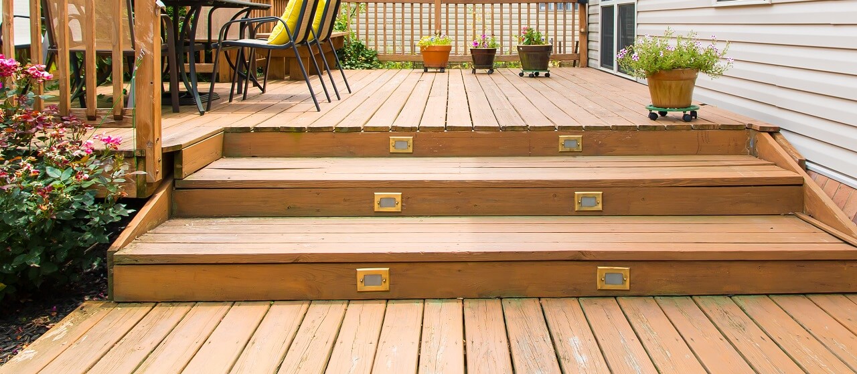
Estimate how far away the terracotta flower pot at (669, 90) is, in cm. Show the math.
Edges: (647, 77), (697, 77)
True size ≈ 24.3 cm
Size in the image = 697 − 647 = 50 px
Focal length ≈ 760 px
Distance = focal length × true size ÷ size in the image = 760 × 24.3 ÷ 50 = 369.4 cm
